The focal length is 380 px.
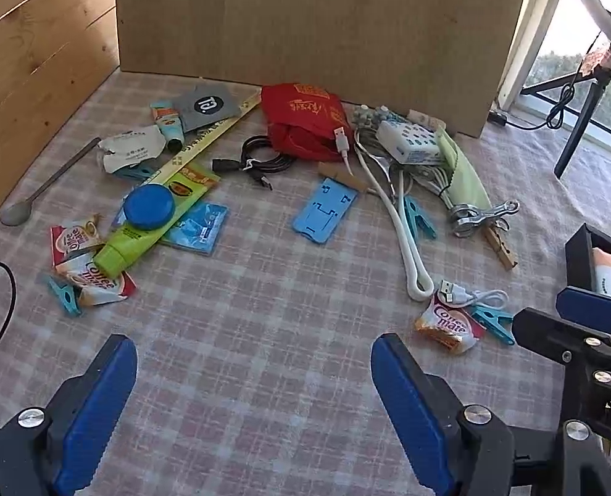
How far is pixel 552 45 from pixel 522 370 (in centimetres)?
49.1

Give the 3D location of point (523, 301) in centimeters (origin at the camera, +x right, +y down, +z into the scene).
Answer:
(23.5, 5.8, 35.4)

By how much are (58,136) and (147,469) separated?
41.8 cm

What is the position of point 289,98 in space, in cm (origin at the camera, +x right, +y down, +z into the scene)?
(-1.6, -16.9, 40.7)

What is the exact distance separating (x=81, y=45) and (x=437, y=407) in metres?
0.580

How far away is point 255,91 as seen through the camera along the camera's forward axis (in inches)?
19.10

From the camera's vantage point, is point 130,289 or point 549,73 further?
point 549,73

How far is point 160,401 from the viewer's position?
26.3 centimetres

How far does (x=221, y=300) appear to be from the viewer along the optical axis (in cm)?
31.9

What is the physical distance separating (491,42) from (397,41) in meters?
0.127

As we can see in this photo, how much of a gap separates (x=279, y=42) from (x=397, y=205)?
26.2 cm

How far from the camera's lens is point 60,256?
309mm

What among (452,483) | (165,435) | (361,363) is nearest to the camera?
(452,483)

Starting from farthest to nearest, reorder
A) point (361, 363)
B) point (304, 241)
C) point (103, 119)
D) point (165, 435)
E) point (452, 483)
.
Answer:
1. point (103, 119)
2. point (304, 241)
3. point (361, 363)
4. point (165, 435)
5. point (452, 483)

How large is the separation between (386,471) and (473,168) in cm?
33.8

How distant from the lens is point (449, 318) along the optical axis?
0.326 m

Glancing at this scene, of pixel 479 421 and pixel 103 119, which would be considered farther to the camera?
pixel 103 119

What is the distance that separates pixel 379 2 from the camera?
0.387 metres

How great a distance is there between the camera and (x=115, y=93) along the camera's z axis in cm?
46.4

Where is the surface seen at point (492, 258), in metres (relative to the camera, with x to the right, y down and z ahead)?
(0.205, 0.012, 0.380)

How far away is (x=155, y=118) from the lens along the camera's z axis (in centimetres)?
43.0

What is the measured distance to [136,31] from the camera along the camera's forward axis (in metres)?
0.446

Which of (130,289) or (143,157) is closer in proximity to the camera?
(130,289)
